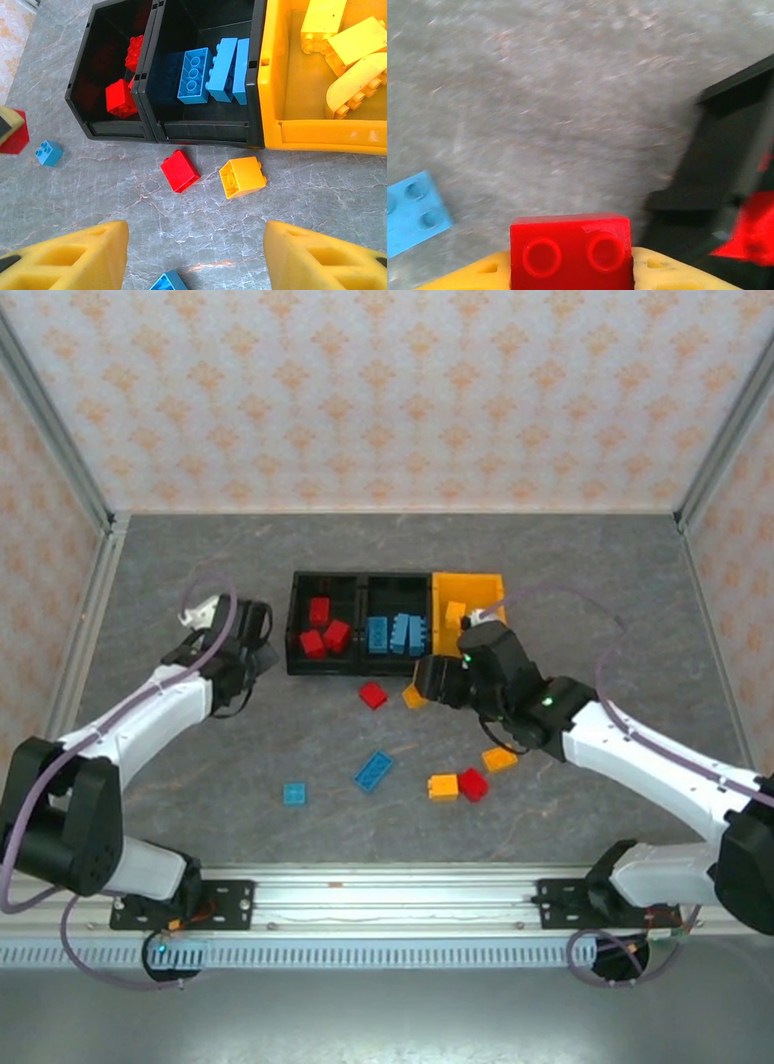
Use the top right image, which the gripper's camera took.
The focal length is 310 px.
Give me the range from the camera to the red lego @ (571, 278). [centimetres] 7.3
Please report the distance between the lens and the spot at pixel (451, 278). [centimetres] 7.3
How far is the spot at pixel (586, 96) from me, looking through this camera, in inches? 8.4
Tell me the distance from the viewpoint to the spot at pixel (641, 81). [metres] 0.228
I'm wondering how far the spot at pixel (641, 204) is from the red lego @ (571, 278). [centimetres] 14.2
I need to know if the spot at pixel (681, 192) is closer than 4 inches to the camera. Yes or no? no
